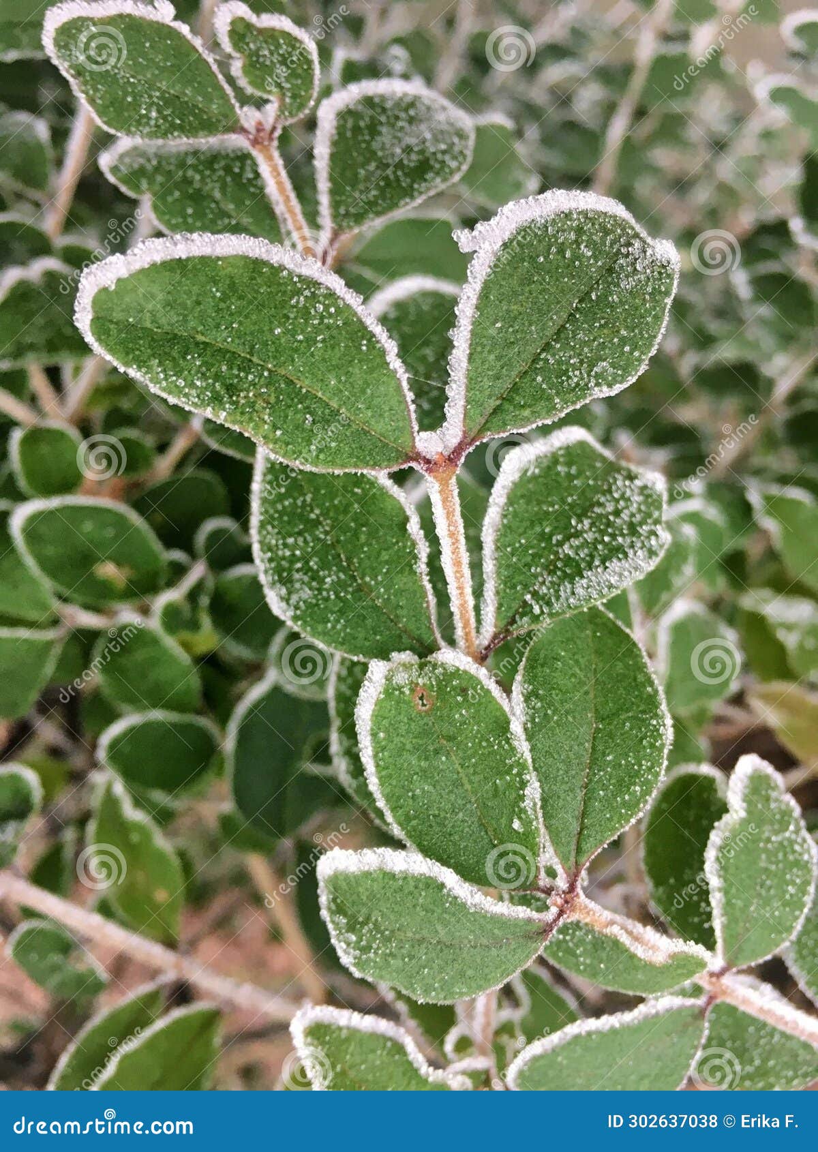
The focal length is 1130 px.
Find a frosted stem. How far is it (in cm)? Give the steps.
Pixel: (455, 557)
Opposite edges: (442, 472), (472, 658)
Size in pixels = sqrt((472 - 442)**2 + (658 - 472)**2) = 188 px
True size ~ 1.6 cm
Depth = focal length * true size / size in pixels = 1130 * 1.6 / 188 = 9.6 cm
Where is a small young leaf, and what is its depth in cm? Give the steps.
Pixel: (249, 354)
Opposite edges: (88, 268), (412, 425)
Size in pixels = sqrt((412 - 88)**2 + (425 - 268)**2) = 360 px
True size ~ 2.7 cm
Depth = focal length * true size / size in pixels = 1130 * 2.7 / 360 = 8.5 cm
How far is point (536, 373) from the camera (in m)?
0.089
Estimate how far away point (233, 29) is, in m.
0.100
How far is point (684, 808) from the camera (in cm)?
12.6
